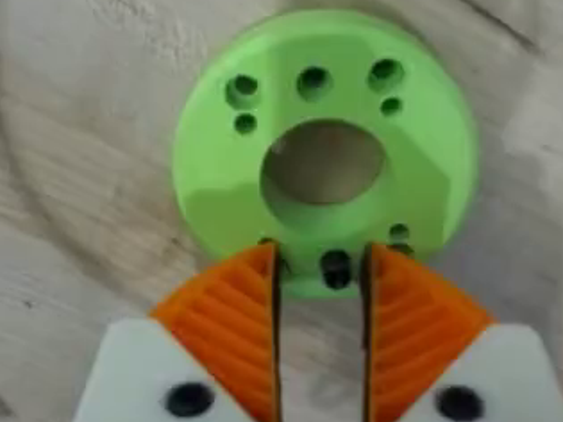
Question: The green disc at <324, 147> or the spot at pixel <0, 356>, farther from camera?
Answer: The spot at pixel <0, 356>

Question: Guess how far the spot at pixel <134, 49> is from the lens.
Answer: Approximately 19.2 centimetres

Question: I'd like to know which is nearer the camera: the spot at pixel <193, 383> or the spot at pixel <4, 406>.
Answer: The spot at pixel <193, 383>

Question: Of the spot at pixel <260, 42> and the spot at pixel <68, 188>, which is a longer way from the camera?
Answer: The spot at pixel <68, 188>

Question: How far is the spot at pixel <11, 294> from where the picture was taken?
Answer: Approximately 23.7 centimetres

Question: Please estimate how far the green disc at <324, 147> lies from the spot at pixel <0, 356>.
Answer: Approximately 15.0 centimetres

